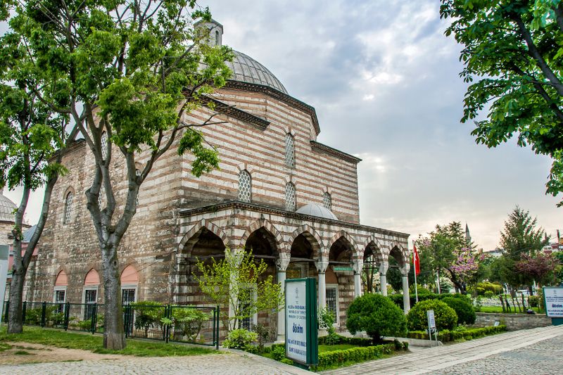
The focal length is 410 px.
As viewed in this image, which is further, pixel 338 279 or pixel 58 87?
pixel 338 279

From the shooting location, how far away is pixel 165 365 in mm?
9258

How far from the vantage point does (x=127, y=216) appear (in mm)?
12203

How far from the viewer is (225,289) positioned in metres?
13.4

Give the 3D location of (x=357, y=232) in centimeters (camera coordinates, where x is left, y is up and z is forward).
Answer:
(-360, -214, 1967)

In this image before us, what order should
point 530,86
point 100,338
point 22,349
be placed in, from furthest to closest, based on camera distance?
point 100,338
point 22,349
point 530,86

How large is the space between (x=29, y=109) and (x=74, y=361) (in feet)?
37.8

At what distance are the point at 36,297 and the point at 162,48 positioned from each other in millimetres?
18094

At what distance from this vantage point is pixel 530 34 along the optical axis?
921 cm

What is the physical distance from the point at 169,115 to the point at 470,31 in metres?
7.63

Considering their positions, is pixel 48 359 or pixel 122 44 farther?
pixel 122 44

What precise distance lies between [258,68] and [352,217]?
10.5 meters

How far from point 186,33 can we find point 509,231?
3657 cm

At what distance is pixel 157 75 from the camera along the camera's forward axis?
1299 cm

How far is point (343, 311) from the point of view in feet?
72.5

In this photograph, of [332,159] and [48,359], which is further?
[332,159]

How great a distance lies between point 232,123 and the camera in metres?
19.2

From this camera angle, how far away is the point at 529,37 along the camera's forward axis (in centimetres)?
859

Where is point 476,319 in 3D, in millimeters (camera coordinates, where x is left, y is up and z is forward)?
(-11353, -7692, 24047)

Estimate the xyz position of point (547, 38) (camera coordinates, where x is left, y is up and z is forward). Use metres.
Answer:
(-5.69, 3.19, 8.85)

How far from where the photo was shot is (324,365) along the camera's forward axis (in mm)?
10906

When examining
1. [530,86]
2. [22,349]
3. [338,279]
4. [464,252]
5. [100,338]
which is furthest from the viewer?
[464,252]

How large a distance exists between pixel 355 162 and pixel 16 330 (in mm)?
19736
